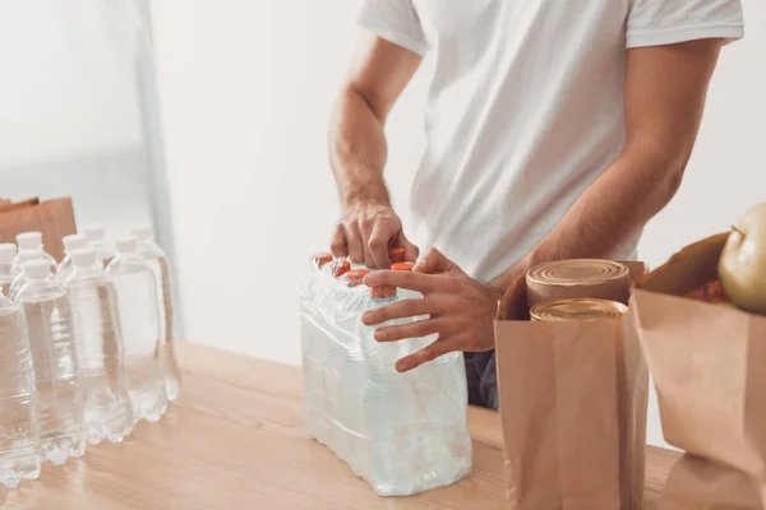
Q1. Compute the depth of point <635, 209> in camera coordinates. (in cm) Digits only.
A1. 180

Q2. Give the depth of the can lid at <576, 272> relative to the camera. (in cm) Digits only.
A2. 144

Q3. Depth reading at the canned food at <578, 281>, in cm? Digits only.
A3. 141

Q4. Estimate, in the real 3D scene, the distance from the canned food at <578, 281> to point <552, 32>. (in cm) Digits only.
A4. 57

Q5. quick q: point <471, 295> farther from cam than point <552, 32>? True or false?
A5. False

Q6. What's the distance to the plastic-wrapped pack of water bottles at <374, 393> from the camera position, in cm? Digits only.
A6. 155

